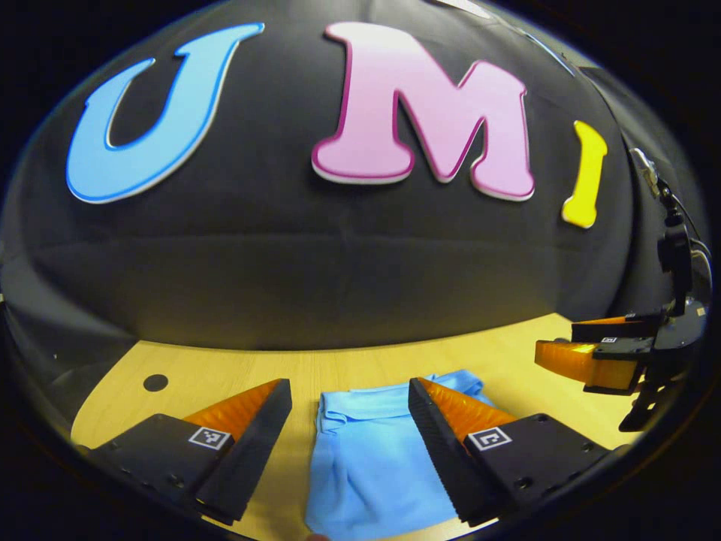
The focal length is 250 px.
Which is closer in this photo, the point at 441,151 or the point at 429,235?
the point at 441,151

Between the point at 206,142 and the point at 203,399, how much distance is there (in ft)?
1.217

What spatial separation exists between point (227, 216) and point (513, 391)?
46.9 centimetres

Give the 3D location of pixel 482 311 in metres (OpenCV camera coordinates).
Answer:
(0.224, 0.084, 0.394)

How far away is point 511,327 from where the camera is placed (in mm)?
446

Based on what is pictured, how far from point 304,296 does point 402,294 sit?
0.446ft

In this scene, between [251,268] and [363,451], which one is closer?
[363,451]

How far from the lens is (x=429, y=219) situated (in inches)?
11.26

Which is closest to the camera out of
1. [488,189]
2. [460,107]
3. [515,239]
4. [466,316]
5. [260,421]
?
[260,421]

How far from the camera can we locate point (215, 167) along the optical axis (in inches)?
7.98

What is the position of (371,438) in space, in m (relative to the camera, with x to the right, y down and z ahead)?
(0.015, 0.215, 0.209)

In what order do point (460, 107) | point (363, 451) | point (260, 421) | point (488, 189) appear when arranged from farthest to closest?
point (488, 189)
point (460, 107)
point (363, 451)
point (260, 421)

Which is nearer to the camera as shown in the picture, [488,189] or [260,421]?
[260,421]

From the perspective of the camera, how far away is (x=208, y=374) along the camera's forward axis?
0.288 metres

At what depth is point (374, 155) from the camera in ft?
0.768

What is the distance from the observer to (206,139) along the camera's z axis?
183 mm

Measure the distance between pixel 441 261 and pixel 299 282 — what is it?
0.638 ft

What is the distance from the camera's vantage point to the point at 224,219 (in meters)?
0.233

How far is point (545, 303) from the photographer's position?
0.437 metres

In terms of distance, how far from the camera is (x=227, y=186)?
0.713ft

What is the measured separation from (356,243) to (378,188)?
0.078m

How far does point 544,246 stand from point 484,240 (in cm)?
16.5

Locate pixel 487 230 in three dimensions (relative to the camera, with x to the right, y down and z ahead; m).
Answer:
(0.185, -0.067, 0.310)
